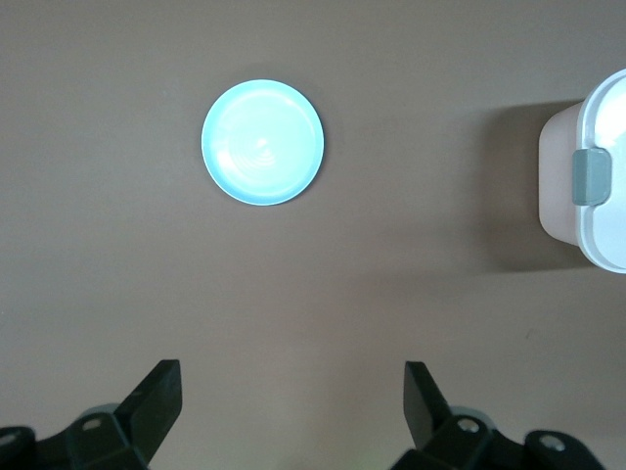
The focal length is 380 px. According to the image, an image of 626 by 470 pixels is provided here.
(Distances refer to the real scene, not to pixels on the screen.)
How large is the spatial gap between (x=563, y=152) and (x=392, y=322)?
0.345 metres

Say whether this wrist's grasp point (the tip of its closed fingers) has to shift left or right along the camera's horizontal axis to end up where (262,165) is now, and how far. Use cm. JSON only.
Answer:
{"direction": "left", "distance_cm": 7.2}

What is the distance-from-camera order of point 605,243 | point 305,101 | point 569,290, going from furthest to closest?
1. point 569,290
2. point 305,101
3. point 605,243

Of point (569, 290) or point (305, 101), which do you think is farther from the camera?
point (569, 290)

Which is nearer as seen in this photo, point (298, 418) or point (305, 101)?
point (305, 101)

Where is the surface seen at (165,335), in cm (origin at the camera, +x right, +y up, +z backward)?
(-25.2, -16.1, -63.4)

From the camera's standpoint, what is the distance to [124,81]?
578 millimetres

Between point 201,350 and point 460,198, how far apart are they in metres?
0.489

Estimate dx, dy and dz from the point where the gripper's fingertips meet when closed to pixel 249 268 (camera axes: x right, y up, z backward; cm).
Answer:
(-9.7, 1.4, -45.1)

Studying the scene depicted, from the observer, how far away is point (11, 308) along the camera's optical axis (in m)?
0.633

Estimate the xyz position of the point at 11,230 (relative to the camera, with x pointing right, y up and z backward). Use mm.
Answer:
(-498, 14, -614)

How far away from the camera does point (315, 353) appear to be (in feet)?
2.078

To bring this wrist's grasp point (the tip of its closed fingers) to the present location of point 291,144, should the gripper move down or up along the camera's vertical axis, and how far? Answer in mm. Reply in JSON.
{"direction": "up", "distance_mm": 207}

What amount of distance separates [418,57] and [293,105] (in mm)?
200

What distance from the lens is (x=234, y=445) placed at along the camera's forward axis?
660 millimetres

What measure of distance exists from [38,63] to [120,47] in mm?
130

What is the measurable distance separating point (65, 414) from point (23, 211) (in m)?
0.356

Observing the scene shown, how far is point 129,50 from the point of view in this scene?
57.1cm

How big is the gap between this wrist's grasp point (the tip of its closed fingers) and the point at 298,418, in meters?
0.546

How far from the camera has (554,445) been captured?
94 millimetres

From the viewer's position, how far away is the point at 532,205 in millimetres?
592

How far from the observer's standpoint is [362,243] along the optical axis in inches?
23.86

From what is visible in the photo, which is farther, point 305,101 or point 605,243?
point 305,101

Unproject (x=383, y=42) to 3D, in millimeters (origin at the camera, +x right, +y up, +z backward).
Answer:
(101, 293, -563)

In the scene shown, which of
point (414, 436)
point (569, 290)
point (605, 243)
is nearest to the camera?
point (414, 436)

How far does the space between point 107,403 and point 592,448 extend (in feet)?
2.764

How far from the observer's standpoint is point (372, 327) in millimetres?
625
